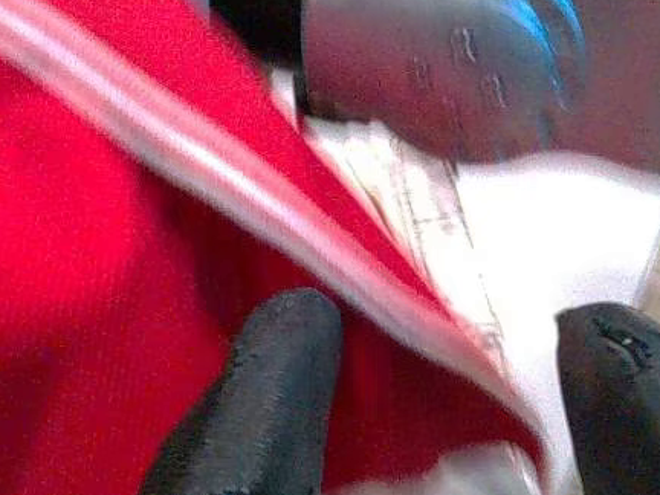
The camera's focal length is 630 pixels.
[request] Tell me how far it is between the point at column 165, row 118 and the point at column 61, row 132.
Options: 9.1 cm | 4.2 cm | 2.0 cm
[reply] 2.0 cm
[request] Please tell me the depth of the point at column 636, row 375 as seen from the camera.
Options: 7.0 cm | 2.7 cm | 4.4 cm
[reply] 7.0 cm
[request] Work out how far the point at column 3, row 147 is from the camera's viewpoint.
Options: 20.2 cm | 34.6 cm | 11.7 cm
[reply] 11.7 cm
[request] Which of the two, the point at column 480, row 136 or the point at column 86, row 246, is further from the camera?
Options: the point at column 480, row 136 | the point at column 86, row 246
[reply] the point at column 480, row 136
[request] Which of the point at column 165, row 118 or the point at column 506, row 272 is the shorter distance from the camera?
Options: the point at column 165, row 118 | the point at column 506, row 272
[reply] the point at column 165, row 118
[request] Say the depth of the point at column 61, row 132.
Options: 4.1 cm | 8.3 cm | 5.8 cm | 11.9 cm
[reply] 11.9 cm
